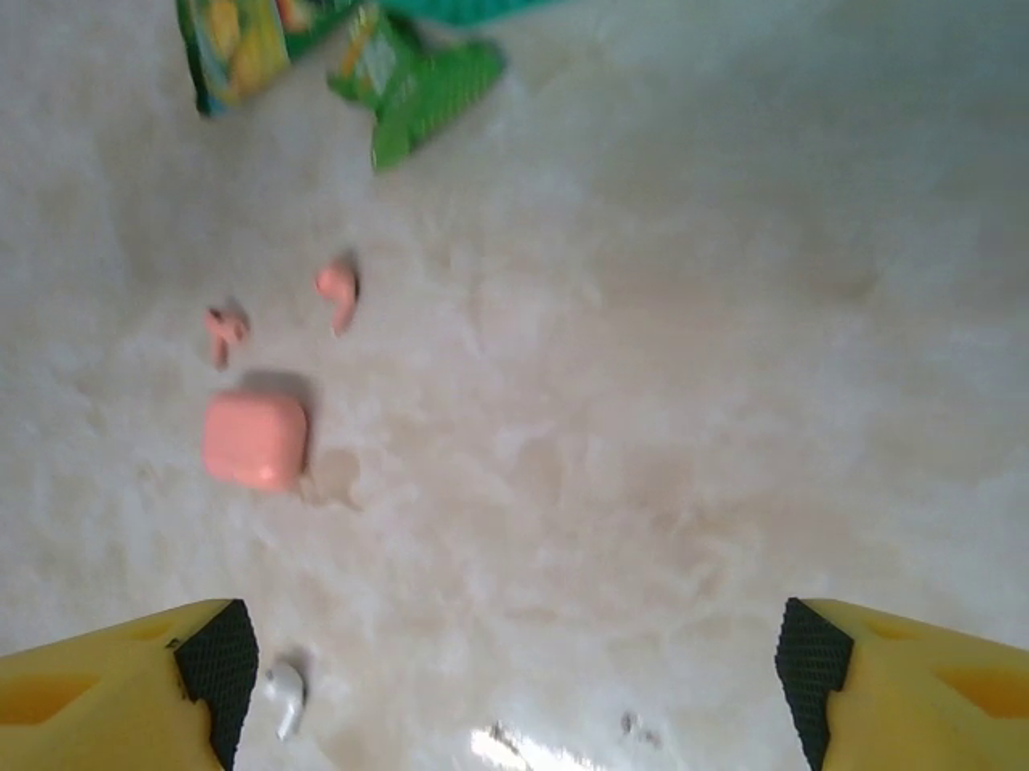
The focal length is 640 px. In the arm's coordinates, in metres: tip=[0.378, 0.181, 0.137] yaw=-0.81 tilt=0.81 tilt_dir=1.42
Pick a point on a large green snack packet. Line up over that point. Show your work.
Large green snack packet: pixel (241, 40)
Spot straight below the gripper: (729, 558)
Offset right in the image ≈ -0.213 m
Offset up in the image ≈ 0.243 m
Image right, in the arm's axes = (cos(yaw), sin(yaw)) = (cos(-0.81), sin(-0.81)) = (0.689, -0.724)
Image up, in the arm's axes = (-sin(yaw), cos(yaw)) = (0.724, 0.689)
Move = offset right · image right + offset up · image up = -0.213 · (0.689, -0.724) + 0.243 · (0.724, 0.689) = (0.029, 0.322) m
Goal = tip + move = (0.378, 0.181) + (0.029, 0.322) = (0.407, 0.503) m
Distance to move = √(0.029² + 0.322²) = 0.323 m
Already lined up (within 0.02 m)? 0.323 ≥ 0.02, so no
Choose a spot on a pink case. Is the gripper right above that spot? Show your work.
Pink case: pixel (254, 432)
Spot straight below the gripper: (729, 558)
Offset right in the image ≈ -0.196 m
Offset up in the image ≈ 0.048 m
Image right, in the arm's axes = (cos(yaw), sin(yaw)) = (cos(-0.81), sin(-0.81)) = (0.689, -0.724)
Image up, in the arm's axes = (-sin(yaw), cos(yaw)) = (0.724, 0.689)
Move = offset right · image right + offset up · image up = -0.196 · (0.689, -0.724) + 0.048 · (0.724, 0.689) = (-0.100, 0.175) m
Goal = tip + move = (0.378, 0.181) + (-0.100, 0.175) = (0.278, 0.356) m
Distance to move = √((-0.100)² + 0.175²) = 0.202 m
Lined up (within 0.02 m)? 0.202 ≥ 0.02, so no
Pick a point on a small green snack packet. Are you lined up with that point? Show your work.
Small green snack packet: pixel (415, 89)
Spot straight below the gripper: (729, 558)
Offset right in the image ≈ -0.106 m
Offset up in the image ≈ 0.181 m
Image right, in the arm's axes = (cos(yaw), sin(yaw)) = (cos(-0.81), sin(-0.81)) = (0.689, -0.724)
Image up, in the arm's axes = (-sin(yaw), cos(yaw)) = (0.724, 0.689)
Move = offset right · image right + offset up · image up = -0.106 · (0.689, -0.724) + 0.181 · (0.724, 0.689) = (0.058, 0.201) m
Goal = tip + move = (0.378, 0.181) + (0.058, 0.201) = (0.436, 0.382) m
Distance to move = √(0.058² + 0.201²) = 0.209 m
Lined up (within 0.02 m)? 0.209 ≥ 0.02, so no
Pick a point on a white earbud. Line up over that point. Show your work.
White earbud: pixel (283, 683)
Spot straight below the gripper: (729, 558)
Offset right in the image ≈ -0.189 m
Offset up in the image ≈ -0.062 m
Image right, in the arm's axes = (cos(yaw), sin(yaw)) = (cos(-0.81), sin(-0.81)) = (0.689, -0.724)
Image up, in the arm's axes = (-sin(yaw), cos(yaw)) = (0.724, 0.689)
Move = offset right · image right + offset up · image up = -0.189 · (0.689, -0.724) + (-0.062) · (0.724, 0.689) = (-0.175, 0.094) m
Goal = tip + move = (0.378, 0.181) + (-0.175, 0.094) = (0.203, 0.275) m
Distance to move = √((-0.175)² + 0.094²) = 0.199 m
Already lined up (within 0.02 m)? 0.199 ≥ 0.02, so no
